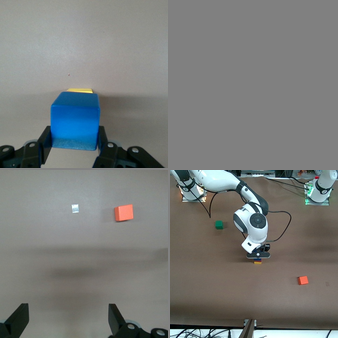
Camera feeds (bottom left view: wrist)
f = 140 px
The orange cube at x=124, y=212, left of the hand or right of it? right
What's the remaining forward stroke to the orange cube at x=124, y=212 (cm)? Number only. 32
